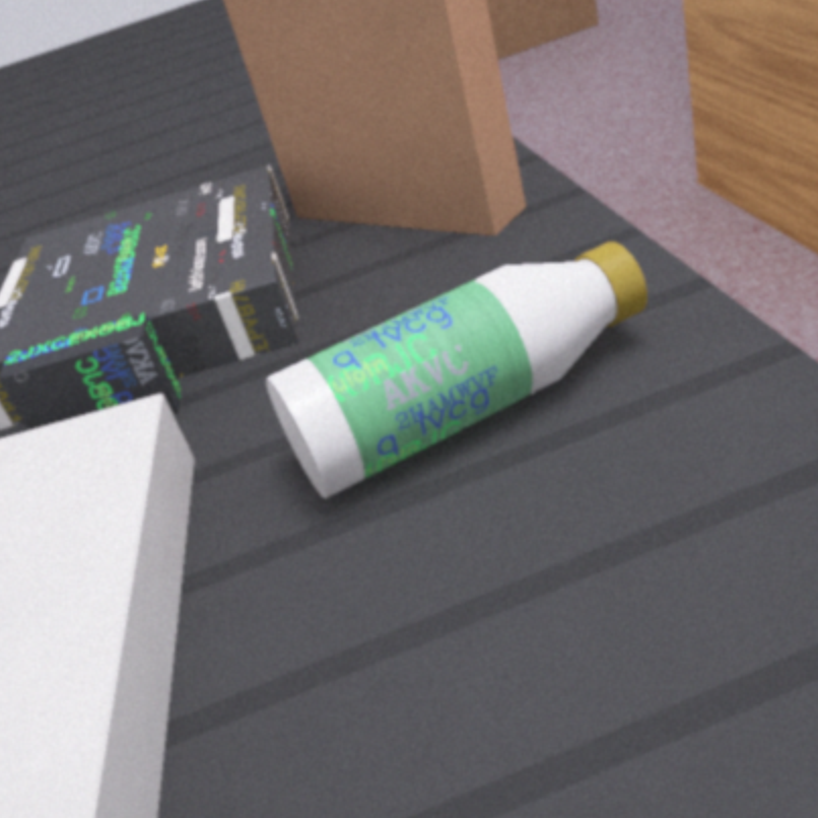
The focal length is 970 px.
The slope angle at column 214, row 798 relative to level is 0 degrees.
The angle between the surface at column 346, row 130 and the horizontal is 90 degrees.
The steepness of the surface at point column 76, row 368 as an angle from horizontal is 89 degrees.
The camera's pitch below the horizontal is 35 degrees.
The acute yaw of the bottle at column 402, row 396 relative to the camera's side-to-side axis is 26 degrees.
